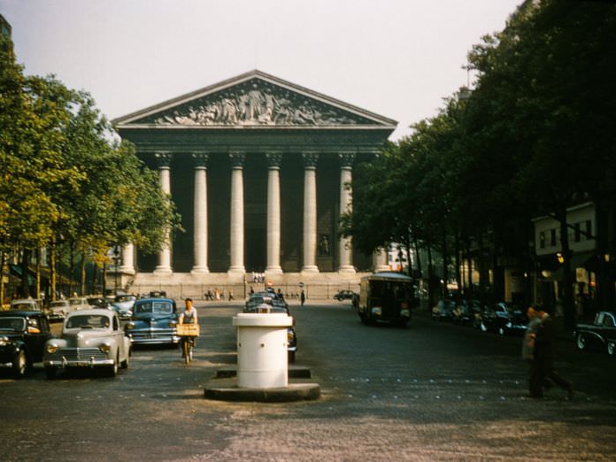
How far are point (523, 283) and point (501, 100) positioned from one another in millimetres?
33200

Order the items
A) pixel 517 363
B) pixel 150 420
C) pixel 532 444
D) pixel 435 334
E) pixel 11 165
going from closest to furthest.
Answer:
pixel 532 444 < pixel 150 420 < pixel 517 363 < pixel 11 165 < pixel 435 334

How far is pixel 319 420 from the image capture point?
1498 centimetres

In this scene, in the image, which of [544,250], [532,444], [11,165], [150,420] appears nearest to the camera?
[532,444]

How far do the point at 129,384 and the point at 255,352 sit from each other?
4222 mm

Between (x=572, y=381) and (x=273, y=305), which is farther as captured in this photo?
(x=273, y=305)

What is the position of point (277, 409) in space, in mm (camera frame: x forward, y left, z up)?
(16669, 541, -3163)

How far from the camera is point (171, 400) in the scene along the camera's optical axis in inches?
710

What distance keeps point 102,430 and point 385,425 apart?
427cm

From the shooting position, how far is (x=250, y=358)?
1866cm

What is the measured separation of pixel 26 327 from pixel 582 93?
17.7 m

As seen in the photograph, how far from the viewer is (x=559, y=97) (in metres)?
30.3

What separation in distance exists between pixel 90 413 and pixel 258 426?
3.31 metres

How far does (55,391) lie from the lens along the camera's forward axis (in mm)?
19990

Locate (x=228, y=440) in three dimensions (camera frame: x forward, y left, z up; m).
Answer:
(12.97, 1.09, -2.89)

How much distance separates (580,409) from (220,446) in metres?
7.23

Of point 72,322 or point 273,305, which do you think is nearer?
point 72,322

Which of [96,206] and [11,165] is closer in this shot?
[11,165]

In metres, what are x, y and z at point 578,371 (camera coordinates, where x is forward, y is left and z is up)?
(24.58, -7.11, -3.69)

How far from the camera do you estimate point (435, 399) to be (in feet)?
58.8

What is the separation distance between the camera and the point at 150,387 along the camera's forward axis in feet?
67.9

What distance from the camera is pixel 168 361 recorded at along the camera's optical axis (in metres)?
28.7

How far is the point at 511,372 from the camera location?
24.2m
